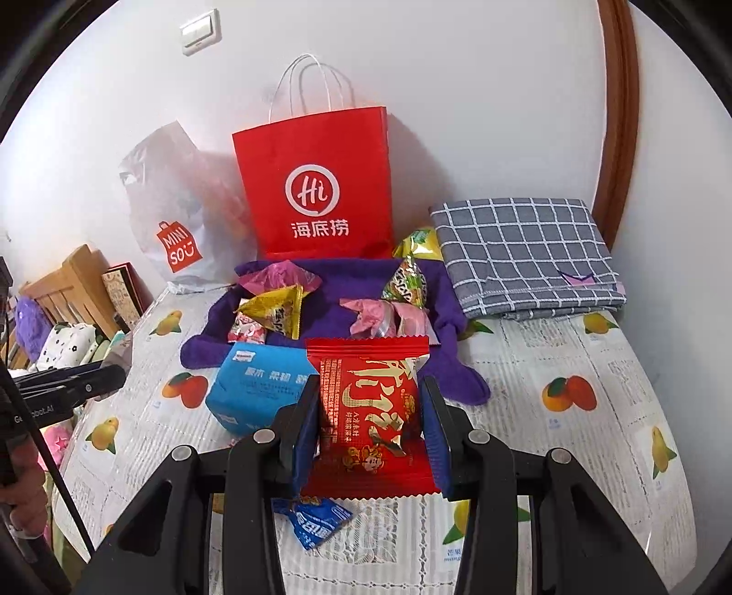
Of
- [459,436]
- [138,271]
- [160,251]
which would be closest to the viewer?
[459,436]

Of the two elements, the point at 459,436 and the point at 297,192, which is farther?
the point at 297,192

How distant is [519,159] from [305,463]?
22.16 inches

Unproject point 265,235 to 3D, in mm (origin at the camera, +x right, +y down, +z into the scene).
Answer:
(-182, -131, 448)

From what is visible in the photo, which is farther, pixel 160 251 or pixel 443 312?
pixel 160 251

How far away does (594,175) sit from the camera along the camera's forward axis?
1.328ft

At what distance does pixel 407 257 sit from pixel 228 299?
27.6cm

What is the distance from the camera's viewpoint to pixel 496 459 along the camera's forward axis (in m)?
0.06

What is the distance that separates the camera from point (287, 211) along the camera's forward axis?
1.359 feet

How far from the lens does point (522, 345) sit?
332 mm

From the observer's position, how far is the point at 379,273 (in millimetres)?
450

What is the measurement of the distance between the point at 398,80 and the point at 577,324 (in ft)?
1.59

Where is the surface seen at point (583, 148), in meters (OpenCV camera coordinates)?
(0.427, -0.327, 0.374)

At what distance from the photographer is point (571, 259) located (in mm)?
404

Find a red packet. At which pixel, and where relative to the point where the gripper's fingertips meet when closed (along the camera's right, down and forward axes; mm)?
[370, 412], offset (-1, 0, -30)

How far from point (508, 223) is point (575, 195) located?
0.21 meters

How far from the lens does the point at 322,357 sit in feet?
0.38

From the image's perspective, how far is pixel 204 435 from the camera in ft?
0.86
